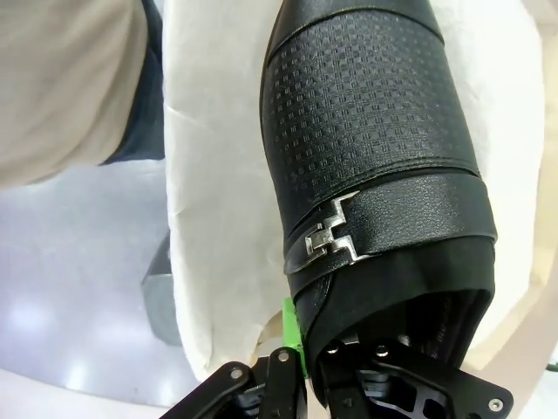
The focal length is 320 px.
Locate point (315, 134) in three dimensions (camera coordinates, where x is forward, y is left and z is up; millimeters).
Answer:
(106, -12, 28)

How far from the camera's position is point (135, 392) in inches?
60.97

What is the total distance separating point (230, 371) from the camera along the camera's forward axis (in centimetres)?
9.7

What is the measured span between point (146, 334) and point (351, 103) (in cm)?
162.8

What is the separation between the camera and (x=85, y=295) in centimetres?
135.6

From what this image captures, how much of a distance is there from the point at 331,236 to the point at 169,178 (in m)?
0.12

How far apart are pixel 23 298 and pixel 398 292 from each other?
205.1 cm

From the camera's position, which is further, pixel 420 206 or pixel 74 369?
pixel 74 369

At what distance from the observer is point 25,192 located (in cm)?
119.3

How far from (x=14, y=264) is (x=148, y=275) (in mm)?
1186

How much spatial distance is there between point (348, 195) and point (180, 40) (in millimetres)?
142

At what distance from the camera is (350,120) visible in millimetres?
101

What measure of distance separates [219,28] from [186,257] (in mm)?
150

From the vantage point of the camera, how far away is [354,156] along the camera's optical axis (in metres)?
0.10

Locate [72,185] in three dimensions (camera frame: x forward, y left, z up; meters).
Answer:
(1.195, 0.925, 0.132)

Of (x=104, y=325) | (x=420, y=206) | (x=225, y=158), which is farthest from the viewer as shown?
(x=104, y=325)

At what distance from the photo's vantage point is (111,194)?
1.21m

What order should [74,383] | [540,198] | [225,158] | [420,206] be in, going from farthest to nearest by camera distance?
[74,383], [540,198], [225,158], [420,206]

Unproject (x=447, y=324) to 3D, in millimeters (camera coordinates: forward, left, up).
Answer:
(111, -67, -44)

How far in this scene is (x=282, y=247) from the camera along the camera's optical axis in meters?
0.22

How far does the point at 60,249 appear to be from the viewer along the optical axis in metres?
1.28

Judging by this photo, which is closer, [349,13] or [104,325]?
[349,13]

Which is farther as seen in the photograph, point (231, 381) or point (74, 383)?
point (74, 383)
